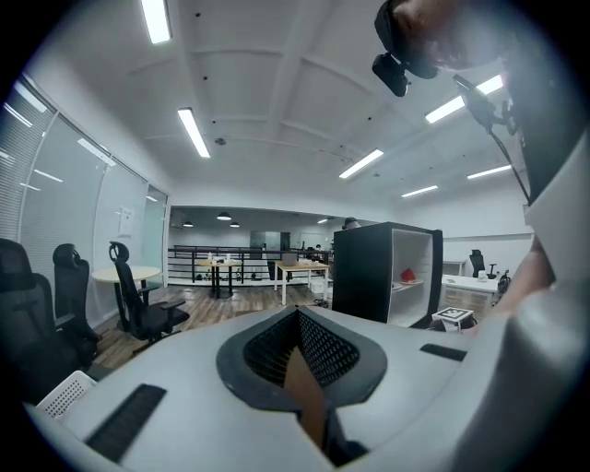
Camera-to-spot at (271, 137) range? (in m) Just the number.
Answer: 2.87
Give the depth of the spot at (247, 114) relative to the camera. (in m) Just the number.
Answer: 2.20
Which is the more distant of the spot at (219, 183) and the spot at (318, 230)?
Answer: spot at (318, 230)
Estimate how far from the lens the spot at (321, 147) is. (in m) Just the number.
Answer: 3.10
